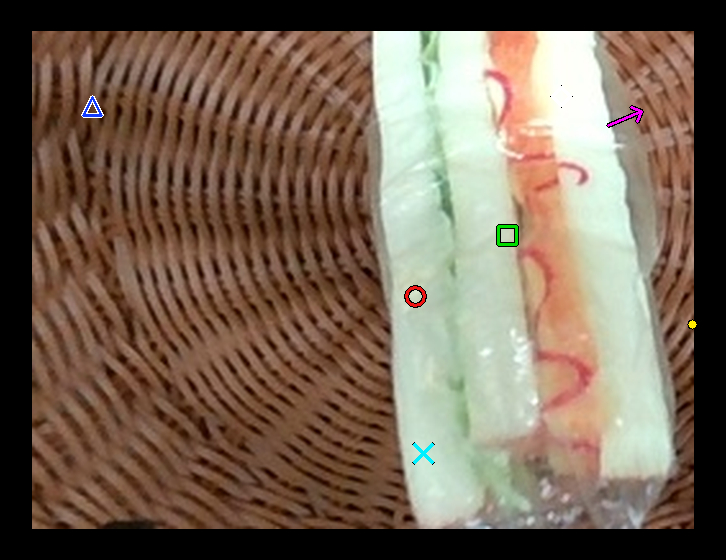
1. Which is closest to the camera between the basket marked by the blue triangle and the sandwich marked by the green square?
the sandwich
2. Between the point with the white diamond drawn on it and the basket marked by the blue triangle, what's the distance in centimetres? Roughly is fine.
approx. 15 cm
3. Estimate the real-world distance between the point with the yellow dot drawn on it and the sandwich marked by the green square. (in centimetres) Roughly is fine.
approx. 11 cm
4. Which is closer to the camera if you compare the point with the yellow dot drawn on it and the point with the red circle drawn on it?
the point with the red circle drawn on it
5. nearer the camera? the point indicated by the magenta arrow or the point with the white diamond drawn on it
the point with the white diamond drawn on it
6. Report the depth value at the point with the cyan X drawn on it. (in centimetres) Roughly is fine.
approx. 18 cm
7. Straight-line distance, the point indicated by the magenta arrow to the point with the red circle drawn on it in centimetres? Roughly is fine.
approx. 10 cm
